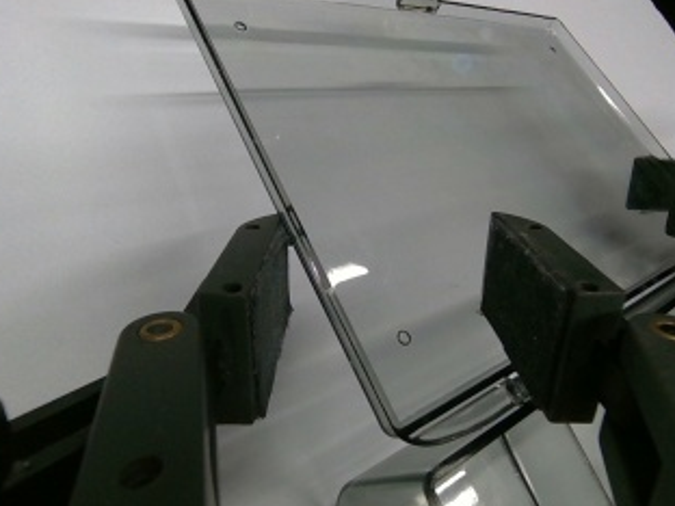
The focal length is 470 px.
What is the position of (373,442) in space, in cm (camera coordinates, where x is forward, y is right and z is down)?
(12.4, 1.0, 5.0)

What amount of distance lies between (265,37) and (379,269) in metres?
0.102

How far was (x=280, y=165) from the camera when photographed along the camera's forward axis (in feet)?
0.500

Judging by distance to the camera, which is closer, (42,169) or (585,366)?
(585,366)

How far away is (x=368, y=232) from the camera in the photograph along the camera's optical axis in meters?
0.157

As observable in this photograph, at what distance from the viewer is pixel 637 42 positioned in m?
0.369

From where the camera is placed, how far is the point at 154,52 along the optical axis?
0.146m

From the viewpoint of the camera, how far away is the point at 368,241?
15.5 centimetres

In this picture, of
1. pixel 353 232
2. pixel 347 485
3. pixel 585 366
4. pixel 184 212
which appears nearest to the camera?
pixel 585 366

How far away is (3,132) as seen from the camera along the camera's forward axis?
0.116 m

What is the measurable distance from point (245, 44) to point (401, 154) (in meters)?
0.071

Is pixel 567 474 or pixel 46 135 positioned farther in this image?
pixel 567 474

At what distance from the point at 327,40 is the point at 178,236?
116 millimetres

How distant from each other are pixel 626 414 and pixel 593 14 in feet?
1.268

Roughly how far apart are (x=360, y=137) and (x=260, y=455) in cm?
11.6

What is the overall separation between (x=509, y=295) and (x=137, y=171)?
99 mm

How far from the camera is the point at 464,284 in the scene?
0.523 feet

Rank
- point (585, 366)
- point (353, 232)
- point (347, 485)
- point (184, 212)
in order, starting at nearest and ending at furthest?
point (585, 366) < point (347, 485) < point (184, 212) < point (353, 232)

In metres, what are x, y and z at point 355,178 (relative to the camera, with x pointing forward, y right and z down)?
(0.167, 0.007, -0.026)

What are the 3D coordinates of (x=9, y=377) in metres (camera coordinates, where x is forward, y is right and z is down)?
(0.096, -0.066, 0.025)

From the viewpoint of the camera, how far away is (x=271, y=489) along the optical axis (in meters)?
0.109

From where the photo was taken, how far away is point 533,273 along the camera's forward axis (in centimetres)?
8.2
